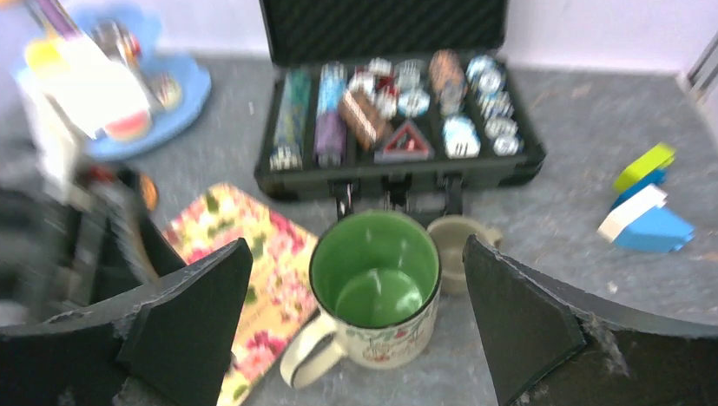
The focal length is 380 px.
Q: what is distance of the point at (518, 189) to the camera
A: 44.8 centimetres
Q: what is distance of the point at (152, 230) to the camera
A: 26.2 centimetres
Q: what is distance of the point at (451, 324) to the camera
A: 35.9 centimetres
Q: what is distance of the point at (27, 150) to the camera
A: 59.2 centimetres
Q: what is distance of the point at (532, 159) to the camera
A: 41.0 centimetres
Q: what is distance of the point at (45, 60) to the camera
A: 48.0 centimetres
